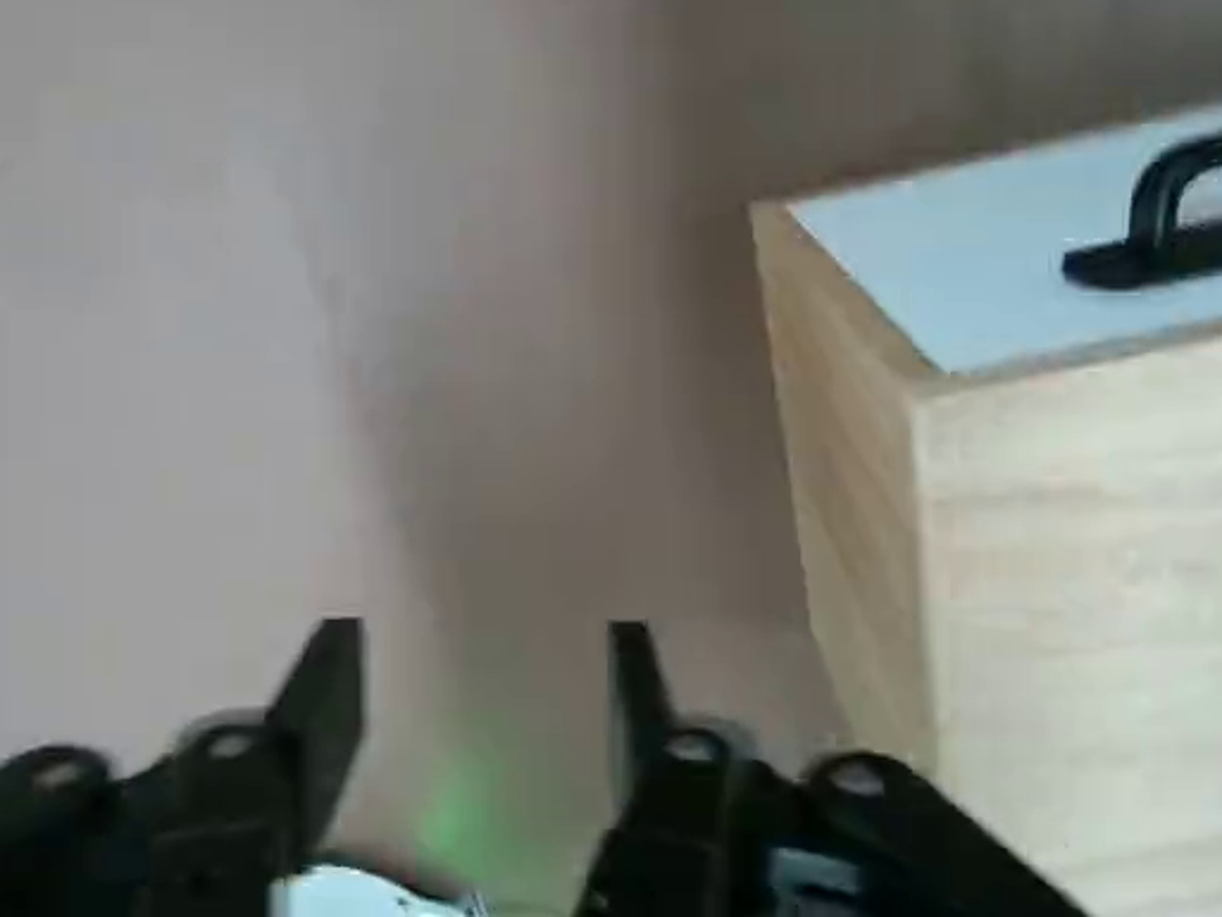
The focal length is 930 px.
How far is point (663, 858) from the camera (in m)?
0.081
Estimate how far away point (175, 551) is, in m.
0.509
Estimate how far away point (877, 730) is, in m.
0.380
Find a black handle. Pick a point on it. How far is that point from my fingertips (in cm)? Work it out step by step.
Where the fingertips would meet: pixel (486, 665), depth ≈ 15.6 cm
Black handle: pixel (1163, 251), depth ≈ 26.6 cm
Ahead = object depth - fingertip depth = 26.6 - 15.6 = 11.0 cm
Right of the fingertips ≈ 19.0 cm
Down from the fingertips ≈ -8.4 cm
Straight-line distance = √(ahead² + right² + down²) = √(11.0² + 19.0² + (-8.4)²) = 23.5 cm
